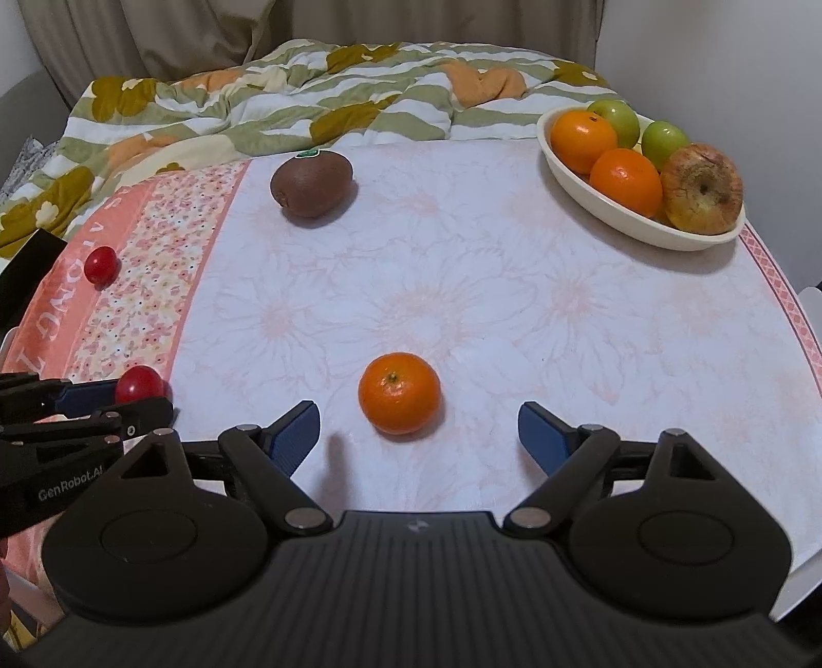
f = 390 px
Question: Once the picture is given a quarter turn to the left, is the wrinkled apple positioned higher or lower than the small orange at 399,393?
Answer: higher

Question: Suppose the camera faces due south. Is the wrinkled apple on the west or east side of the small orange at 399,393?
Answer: west

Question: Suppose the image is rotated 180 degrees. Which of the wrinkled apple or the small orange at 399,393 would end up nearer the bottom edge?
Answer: the wrinkled apple

